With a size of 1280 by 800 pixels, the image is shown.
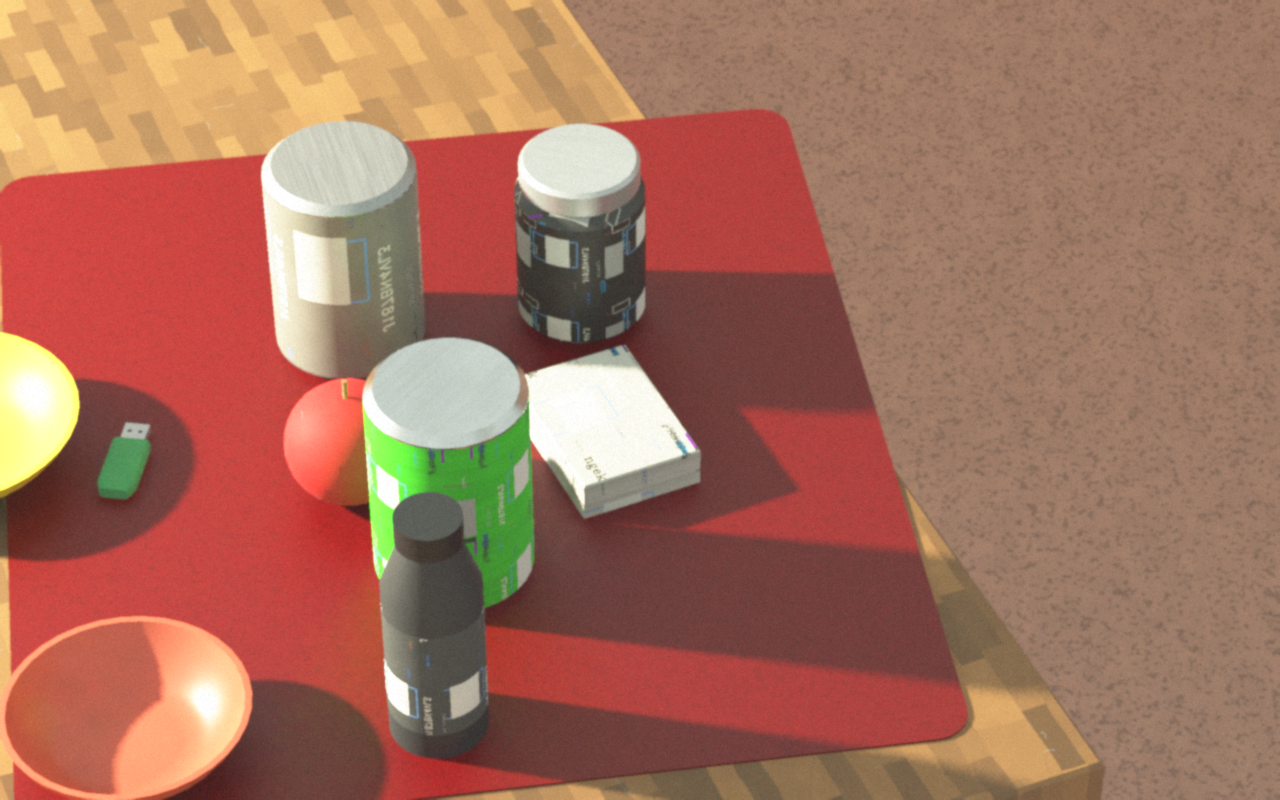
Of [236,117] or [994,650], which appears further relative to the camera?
[236,117]

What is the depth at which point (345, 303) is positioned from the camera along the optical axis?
1.694 m

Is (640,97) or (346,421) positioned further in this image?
(640,97)

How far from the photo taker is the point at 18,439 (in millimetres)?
1694

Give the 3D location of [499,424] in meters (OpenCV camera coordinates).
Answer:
(-0.062, 0.011, 1.544)

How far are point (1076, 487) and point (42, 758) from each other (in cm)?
142.6

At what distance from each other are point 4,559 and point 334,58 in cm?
41.8

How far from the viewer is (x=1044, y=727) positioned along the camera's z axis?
1.557 meters

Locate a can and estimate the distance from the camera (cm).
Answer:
[344, 247], 167.1 cm

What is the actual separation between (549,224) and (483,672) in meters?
0.269

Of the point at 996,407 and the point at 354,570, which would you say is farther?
the point at 996,407

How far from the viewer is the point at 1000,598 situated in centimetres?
272.0

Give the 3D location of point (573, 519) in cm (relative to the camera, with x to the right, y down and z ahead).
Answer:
(-3.1, 5.6, 165.7)

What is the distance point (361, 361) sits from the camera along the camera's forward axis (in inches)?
67.70

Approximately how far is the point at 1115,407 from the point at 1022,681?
1332 millimetres

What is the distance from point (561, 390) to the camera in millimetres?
1694

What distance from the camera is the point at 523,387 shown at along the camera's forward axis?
1563mm

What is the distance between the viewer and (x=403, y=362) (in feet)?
5.163
